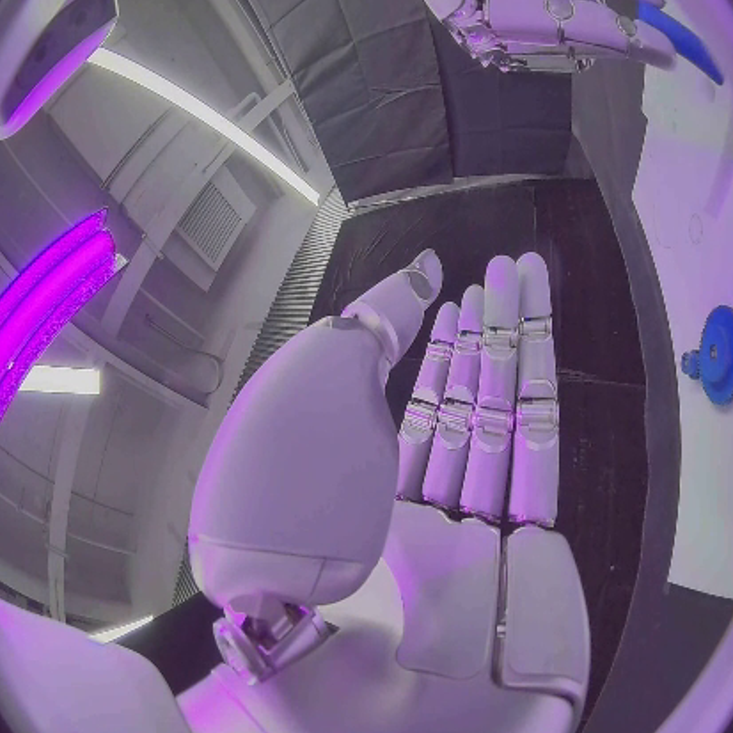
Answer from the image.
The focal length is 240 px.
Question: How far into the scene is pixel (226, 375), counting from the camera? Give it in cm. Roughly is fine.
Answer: 171

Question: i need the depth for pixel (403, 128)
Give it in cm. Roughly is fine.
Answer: 93

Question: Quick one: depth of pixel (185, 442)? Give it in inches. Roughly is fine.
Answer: 61

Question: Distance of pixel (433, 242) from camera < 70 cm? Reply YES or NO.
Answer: NO

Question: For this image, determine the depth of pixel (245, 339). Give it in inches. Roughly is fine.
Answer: 70

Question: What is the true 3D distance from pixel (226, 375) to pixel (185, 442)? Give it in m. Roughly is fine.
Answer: 0.55

